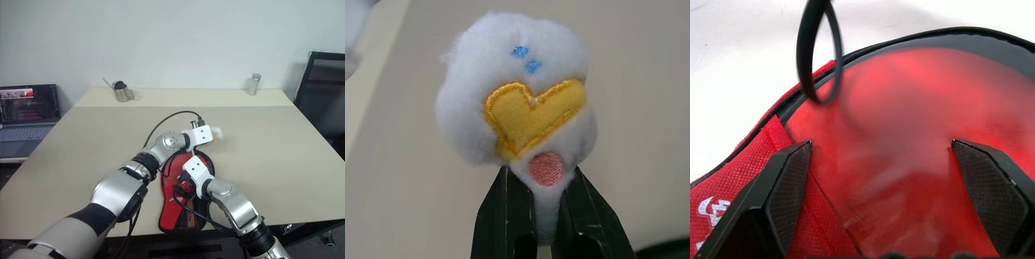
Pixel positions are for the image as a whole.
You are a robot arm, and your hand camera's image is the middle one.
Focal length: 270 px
How far away does the white plush charm located at (517, 97) sit from the point where this was shot?
=> 7.2cm
How far off is the spot at (453, 92) from whoever took this picture?
=> 7.5cm
Please estimate how far the spot at (517, 151) lies from the white plush charm located at (517, 97).
=> 1.5cm
If you stretched a string from the spot at (502, 179) straight to the spot at (595, 219), how long would it be?
=> 2.6cm
What depth would a depth sensor at the camera report for the spot at (517, 151)?
=> 7.2cm
Is it more than 20cm from the camera to the spot at (547, 222)?
=> no
